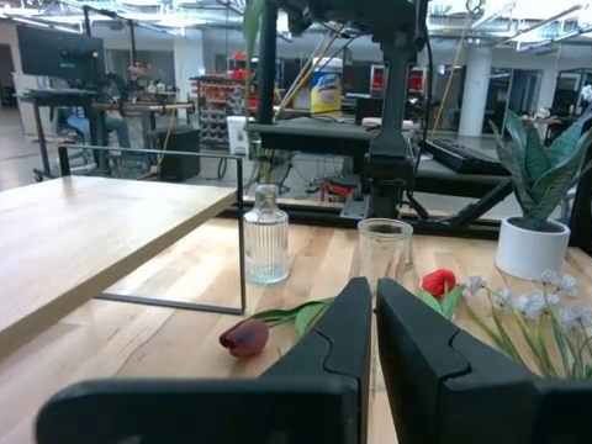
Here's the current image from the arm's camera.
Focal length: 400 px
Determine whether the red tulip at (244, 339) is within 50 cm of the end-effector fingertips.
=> yep
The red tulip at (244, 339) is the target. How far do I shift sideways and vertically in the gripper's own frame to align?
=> left: 9.6 cm, then down: 16.8 cm
